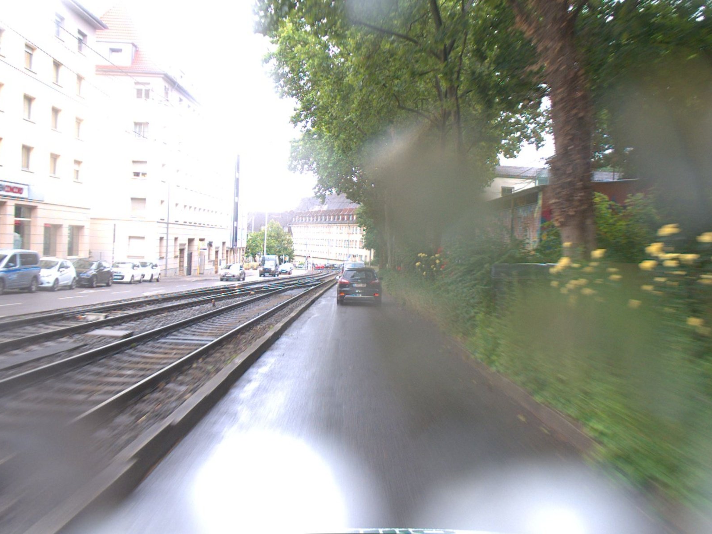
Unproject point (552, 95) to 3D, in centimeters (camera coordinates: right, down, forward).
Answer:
(304, -253, 1111)

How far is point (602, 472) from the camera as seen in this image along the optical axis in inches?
214

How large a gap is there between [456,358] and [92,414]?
6.92m

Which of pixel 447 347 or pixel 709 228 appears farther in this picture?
pixel 709 228

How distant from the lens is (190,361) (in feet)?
41.9

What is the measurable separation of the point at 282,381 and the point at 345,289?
17496 mm

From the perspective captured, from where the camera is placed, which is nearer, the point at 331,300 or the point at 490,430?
the point at 490,430

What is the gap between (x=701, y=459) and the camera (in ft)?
17.1

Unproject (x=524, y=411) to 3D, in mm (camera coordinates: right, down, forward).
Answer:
(1945, 1591, 8293)

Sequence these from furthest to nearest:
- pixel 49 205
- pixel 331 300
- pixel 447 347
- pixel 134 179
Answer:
pixel 134 179 → pixel 49 205 → pixel 331 300 → pixel 447 347

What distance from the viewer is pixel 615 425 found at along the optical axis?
581cm

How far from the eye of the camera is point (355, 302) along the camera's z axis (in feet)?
97.6

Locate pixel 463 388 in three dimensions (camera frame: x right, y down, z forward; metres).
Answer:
(1.53, 1.65, 10.21)

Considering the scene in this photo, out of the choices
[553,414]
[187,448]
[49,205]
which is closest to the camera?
[187,448]

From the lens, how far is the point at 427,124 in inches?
1390

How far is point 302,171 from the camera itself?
7690cm

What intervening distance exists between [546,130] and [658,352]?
4147mm

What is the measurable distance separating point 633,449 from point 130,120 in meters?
57.4

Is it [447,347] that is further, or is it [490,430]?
[447,347]

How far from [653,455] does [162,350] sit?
10.7 m

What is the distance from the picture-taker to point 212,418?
7.83m

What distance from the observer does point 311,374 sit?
36.9ft

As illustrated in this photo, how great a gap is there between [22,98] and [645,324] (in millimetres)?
40418
